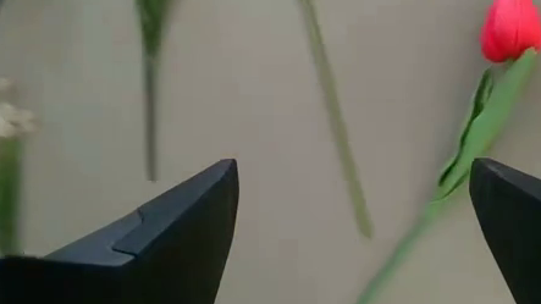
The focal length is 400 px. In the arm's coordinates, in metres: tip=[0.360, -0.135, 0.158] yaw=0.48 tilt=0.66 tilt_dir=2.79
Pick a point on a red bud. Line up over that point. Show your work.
Red bud: pixel (511, 22)
Going straight down, the gripper lands at: (456, 161)
Offset right in the image ~ 0.035 m
Offset up in the image ~ 0.075 m
Image right, in the arm's axes = (cos(yaw), sin(yaw)) = (cos(0.48), sin(0.48)) = (0.887, 0.462)
Image up, in the arm's axes = (-sin(yaw), cos(yaw)) = (-0.462, 0.887)
Move = offset right * image right + offset up * image up = 0.035 * (0.887, 0.462) + 0.075 * (-0.462, 0.887) = (-0.004, 0.083) m
Target = tip + move = (0.360, -0.135) + (-0.004, 0.083) = (0.356, -0.052) m
Length of the move = sqrt((-0.004)**2 + 0.083**2) = 0.083 m
Lined up to begin with (within 0.02 m)? 0.083 >= 0.02, so no
